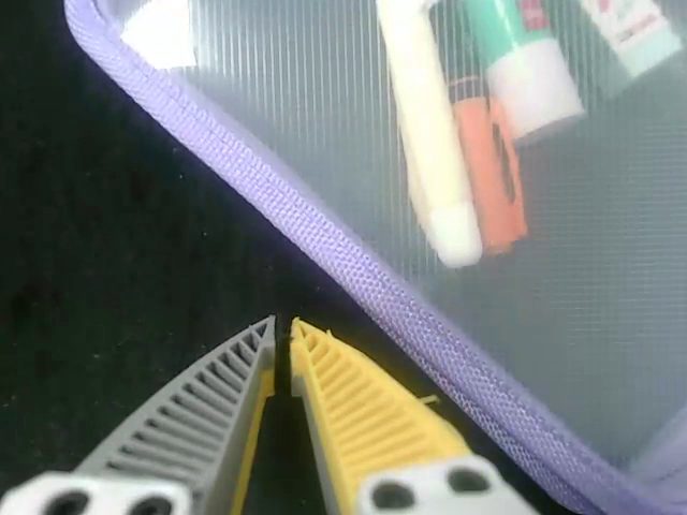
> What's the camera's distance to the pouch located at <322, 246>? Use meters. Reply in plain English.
0.139 metres or so.
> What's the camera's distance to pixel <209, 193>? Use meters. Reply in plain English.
Estimated at 0.149 metres.
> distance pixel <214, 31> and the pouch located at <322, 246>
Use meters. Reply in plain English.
Around 0.076 metres.
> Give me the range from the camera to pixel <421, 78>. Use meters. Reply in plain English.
Approximately 0.149 metres.
